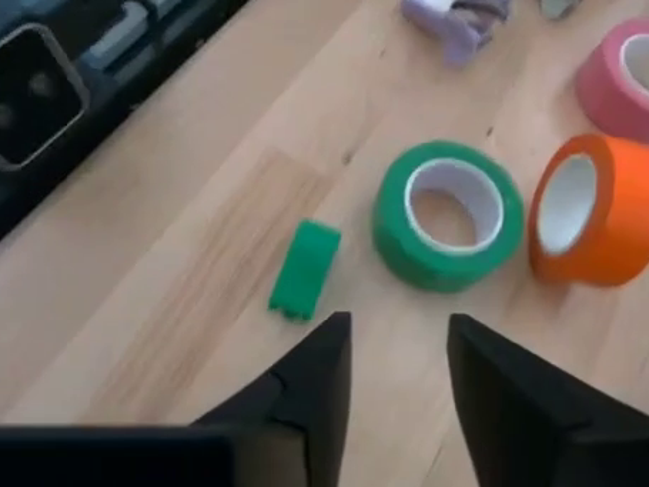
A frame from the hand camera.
which way from the jaws is the small green stapler in the image, right or left?
A) left B) right
Answer:
A) left
What's the sideways direction that gets the gripper clear of the orange roll at column 599, row 207?
A) right B) left
Answer:
B) left
Can you tell me whether the pink roll at column 642, row 79 is more than 400 mm from the gripper's fingertips in a straight line?
A) Yes B) No
Answer:
B) No
In the image, does the gripper appear to the left of the green tape roll at column 447, row 213?
A) No B) Yes
Answer:
B) Yes
with the small green stapler as reference, is the pink roll at column 642, row 79 up or down in the image
A) up B) down
Answer:
A) up
